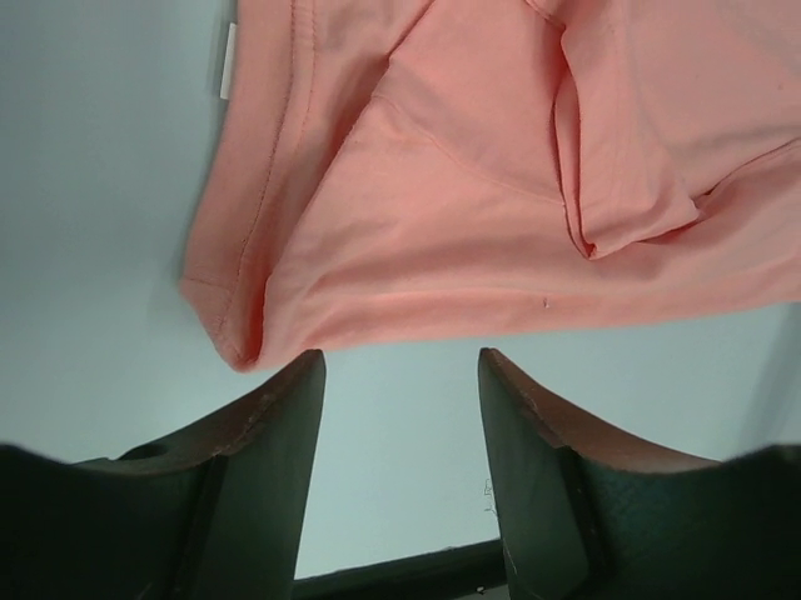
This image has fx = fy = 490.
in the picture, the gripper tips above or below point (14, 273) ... below
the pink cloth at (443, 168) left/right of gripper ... right
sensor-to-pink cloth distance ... 21.0cm
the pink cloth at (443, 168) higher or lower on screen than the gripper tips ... higher
